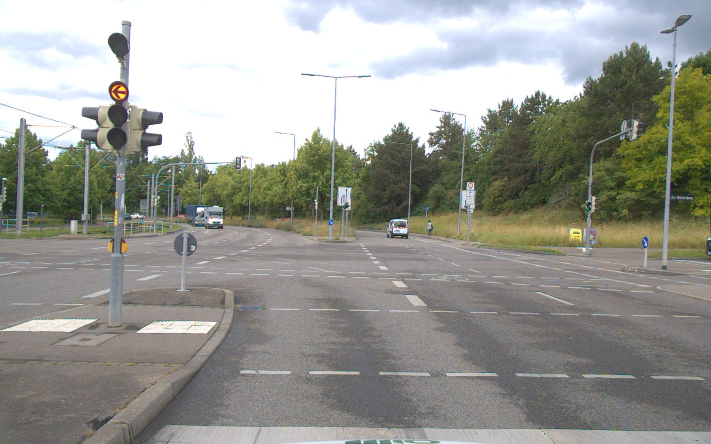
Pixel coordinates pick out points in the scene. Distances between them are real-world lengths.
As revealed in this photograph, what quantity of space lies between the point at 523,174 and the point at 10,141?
5987cm

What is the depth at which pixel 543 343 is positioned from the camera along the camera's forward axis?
297 inches

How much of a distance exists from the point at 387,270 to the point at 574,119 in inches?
2081

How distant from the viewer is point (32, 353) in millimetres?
6398

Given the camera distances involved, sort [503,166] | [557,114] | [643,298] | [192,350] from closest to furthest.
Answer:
[192,350] → [643,298] → [557,114] → [503,166]

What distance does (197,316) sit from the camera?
352 inches

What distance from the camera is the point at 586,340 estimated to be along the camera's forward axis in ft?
25.6

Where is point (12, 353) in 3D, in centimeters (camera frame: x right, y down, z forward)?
(-373, 137, 639)

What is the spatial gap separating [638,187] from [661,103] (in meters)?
7.07

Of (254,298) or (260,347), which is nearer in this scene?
(260,347)

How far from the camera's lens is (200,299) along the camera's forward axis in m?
10.4

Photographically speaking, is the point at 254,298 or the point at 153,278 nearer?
the point at 254,298

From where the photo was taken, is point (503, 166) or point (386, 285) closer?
point (386, 285)

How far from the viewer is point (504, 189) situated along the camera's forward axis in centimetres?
7108

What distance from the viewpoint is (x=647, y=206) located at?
49334 millimetres

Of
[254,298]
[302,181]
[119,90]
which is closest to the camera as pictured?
[119,90]

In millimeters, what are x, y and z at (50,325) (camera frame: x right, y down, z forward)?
(-4194, 1381, 8056)

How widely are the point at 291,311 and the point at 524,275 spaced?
375 inches

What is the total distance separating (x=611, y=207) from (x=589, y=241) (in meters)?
14.0

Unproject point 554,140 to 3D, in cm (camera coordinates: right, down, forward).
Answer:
(2029, -784, 6291)

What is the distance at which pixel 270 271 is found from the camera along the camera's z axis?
58.0ft

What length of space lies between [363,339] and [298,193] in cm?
5834

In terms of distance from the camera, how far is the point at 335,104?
141ft
